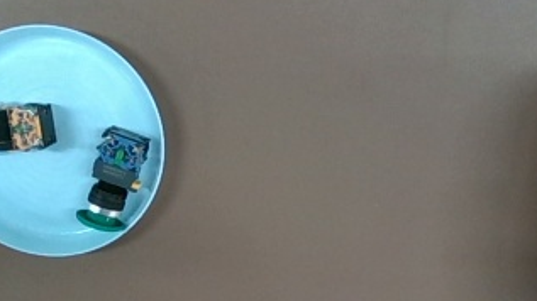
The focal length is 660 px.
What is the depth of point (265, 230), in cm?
54.2
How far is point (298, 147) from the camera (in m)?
0.527
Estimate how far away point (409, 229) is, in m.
0.539
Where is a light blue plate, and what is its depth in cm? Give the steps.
Position in the image: (21, 198)
Edge pixels: (47, 26), (47, 254)
Apparent size = 254 - 26 = 228 px
Real size ≈ 18.3 cm
Depth = focal length × real size / apparent size = 660 × 18.3 / 228 = 53.0 cm
